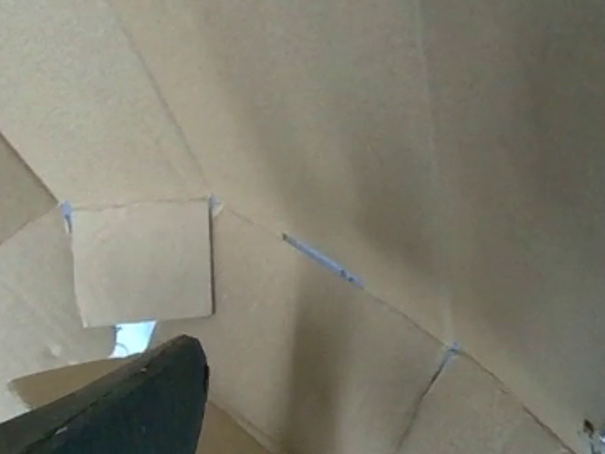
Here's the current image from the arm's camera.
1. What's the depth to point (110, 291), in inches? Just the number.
9.1
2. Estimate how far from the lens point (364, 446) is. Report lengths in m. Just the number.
0.192
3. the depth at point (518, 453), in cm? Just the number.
15.9
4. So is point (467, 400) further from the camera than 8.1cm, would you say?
Yes
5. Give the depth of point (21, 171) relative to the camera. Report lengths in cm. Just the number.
22.1
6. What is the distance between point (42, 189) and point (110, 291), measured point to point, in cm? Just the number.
3.6
